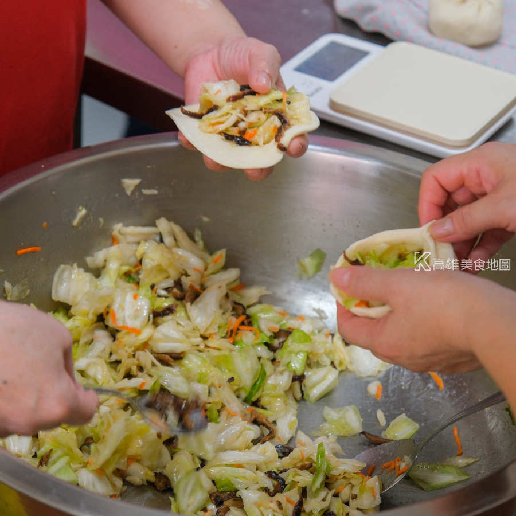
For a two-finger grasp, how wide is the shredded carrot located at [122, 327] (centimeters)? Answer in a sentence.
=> I'd estimate 0.3 cm.
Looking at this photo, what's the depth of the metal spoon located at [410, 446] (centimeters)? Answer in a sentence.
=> I'd estimate 65.9 cm.
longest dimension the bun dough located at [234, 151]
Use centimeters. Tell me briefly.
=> Looks like 12.5 cm.
